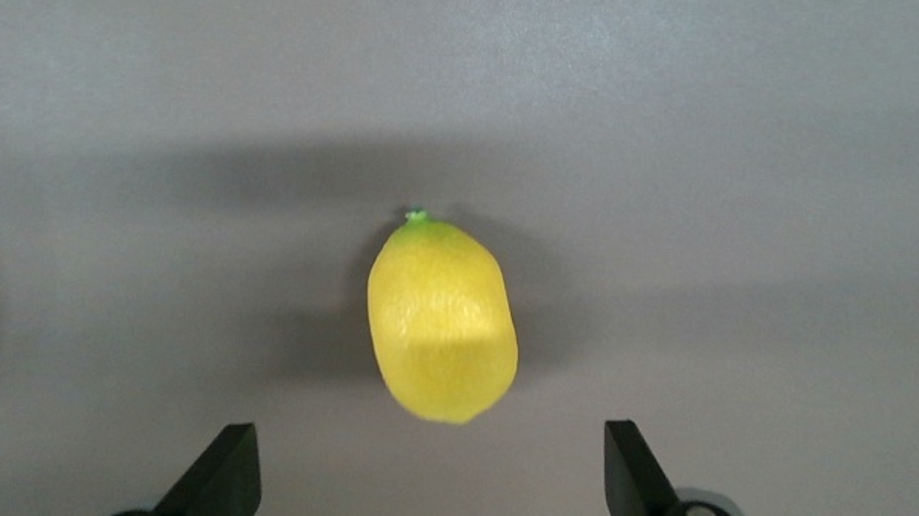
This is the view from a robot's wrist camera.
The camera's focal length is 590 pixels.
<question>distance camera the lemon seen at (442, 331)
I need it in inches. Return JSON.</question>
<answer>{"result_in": 9.0}</answer>
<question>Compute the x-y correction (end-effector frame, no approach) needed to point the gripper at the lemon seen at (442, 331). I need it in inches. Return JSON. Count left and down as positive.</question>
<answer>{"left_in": 0.0, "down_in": -0.3}</answer>
